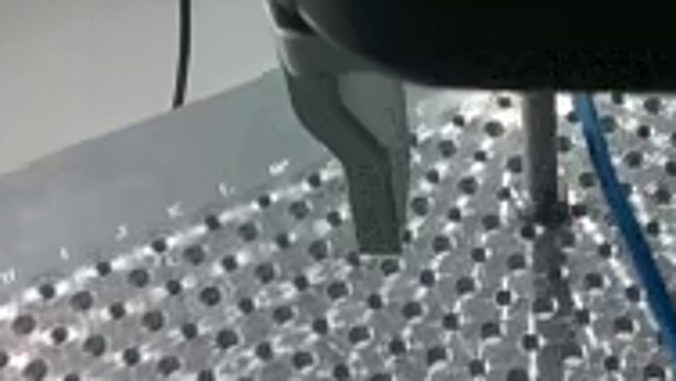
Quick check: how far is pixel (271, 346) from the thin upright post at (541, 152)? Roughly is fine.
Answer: It comes to 11 centimeters.
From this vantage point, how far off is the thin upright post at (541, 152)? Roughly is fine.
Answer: Approximately 36 centimeters.
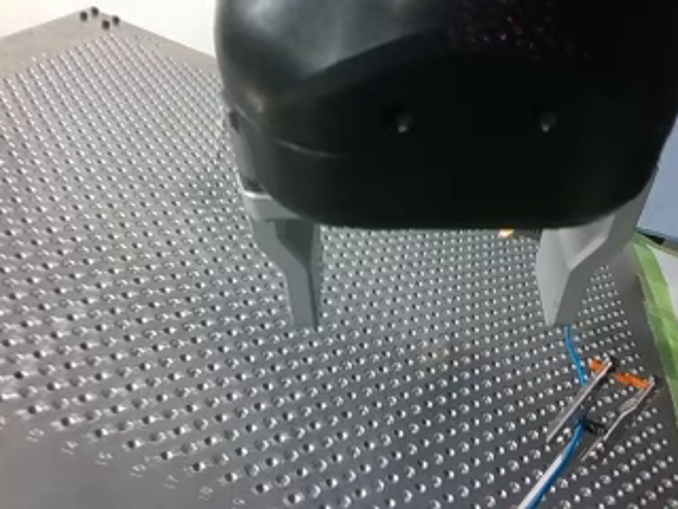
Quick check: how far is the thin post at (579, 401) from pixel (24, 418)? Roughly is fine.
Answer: It comes to 31 centimeters.
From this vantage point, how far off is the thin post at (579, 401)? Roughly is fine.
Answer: Approximately 32 centimeters.
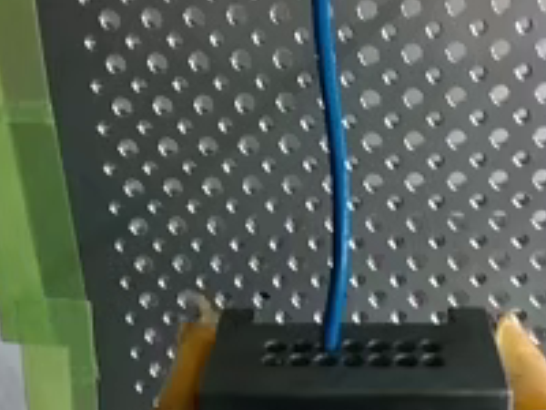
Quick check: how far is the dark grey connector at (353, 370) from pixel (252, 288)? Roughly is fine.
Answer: It comes to 31 centimeters.
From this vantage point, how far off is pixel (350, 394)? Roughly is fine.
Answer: Approximately 10 centimeters.
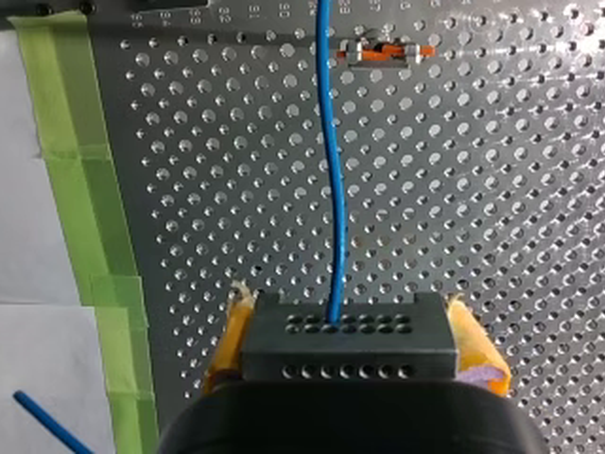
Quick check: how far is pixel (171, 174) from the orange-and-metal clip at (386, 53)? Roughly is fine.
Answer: It comes to 23 centimeters.
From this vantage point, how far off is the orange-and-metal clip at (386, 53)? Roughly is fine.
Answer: Approximately 24 centimeters.
